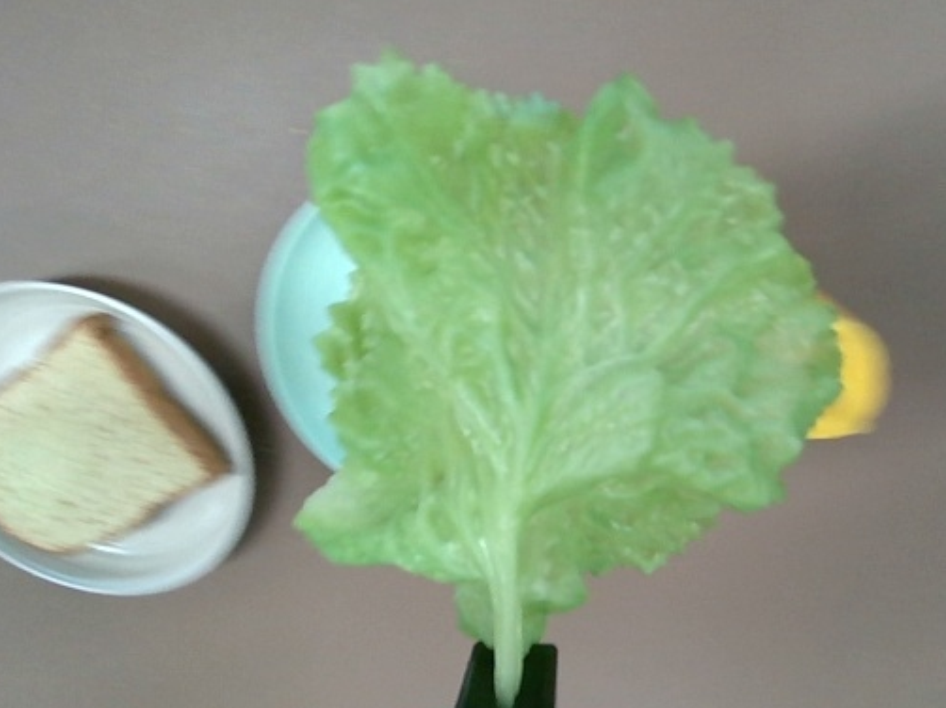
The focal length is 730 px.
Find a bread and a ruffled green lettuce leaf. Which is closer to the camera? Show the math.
Bread: pixel (74, 435), depth: about 40.7 cm
Ruffled green lettuce leaf: pixel (562, 364), depth: about 16.3 cm
Depths: 16.3 < 40.7
Answer: ruffled green lettuce leaf
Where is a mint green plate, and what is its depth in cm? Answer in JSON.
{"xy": [296, 326], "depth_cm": 39.3}
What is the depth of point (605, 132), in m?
0.157
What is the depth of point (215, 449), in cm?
42.5
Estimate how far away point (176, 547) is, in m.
0.455
